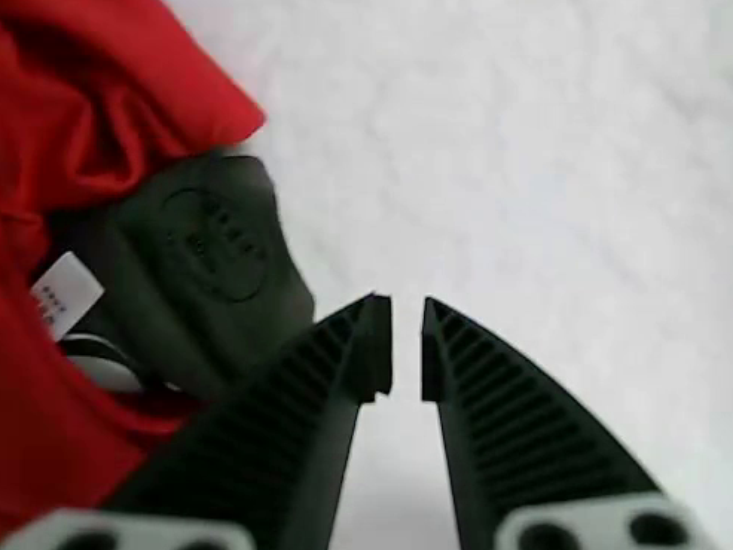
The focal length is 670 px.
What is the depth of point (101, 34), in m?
0.162
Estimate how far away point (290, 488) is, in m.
0.085
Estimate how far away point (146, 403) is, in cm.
18.0
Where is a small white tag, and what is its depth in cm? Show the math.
Pixel: (69, 289)
Edge pixels: (42, 316), (89, 269)
Apparent size = sqrt((89 - 42)**2 + (316 - 269)**2) = 66 px
True size ~ 1.6 cm
Depth = focal length * true size / apparent size = 670 * 1.6 / 66 = 16.2 cm
